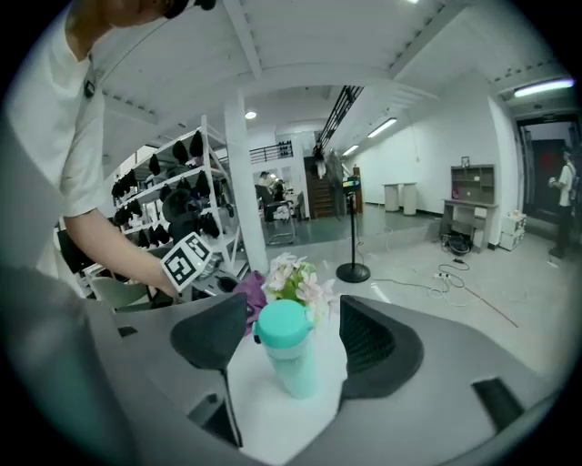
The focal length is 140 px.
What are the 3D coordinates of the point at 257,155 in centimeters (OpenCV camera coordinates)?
(-199.6, -417.9, 730.1)

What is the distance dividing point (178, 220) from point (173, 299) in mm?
471

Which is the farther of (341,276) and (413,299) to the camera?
(341,276)

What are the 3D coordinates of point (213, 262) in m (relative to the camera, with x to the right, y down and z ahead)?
(-0.160, 0.070, 0.252)

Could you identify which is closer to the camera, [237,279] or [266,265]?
[237,279]

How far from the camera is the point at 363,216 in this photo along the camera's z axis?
333.3cm

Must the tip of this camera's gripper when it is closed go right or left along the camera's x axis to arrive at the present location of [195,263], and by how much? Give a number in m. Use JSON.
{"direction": "left", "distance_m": 0.151}

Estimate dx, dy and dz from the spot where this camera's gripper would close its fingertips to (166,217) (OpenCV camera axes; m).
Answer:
(-0.630, -0.103, 0.451)

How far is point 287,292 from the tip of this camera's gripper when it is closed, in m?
0.233

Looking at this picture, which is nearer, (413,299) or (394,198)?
(413,299)

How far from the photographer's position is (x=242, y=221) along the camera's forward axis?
185.6cm

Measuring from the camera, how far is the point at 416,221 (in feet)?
7.130

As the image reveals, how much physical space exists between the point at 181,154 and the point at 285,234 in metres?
2.062

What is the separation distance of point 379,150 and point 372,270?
4.151m

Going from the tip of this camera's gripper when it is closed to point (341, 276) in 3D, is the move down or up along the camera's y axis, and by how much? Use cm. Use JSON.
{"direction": "down", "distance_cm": 52.3}

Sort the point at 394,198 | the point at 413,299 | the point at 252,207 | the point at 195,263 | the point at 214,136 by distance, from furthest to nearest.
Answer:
1. the point at 394,198
2. the point at 252,207
3. the point at 214,136
4. the point at 413,299
5. the point at 195,263

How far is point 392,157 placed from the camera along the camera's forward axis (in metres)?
3.246

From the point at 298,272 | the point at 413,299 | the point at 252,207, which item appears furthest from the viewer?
the point at 252,207

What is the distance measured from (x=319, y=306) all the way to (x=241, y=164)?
6.273ft

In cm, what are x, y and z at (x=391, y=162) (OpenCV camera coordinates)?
(290.5, -191.8, 332.6)

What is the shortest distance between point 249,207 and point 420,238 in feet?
9.483

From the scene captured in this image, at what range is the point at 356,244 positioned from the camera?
2.009 metres

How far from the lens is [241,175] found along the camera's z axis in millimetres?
1740

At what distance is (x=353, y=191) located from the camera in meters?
1.300

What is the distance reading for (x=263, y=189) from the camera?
7.598 ft

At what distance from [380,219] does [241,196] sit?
2831 mm

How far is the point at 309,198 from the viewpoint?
3.812 metres
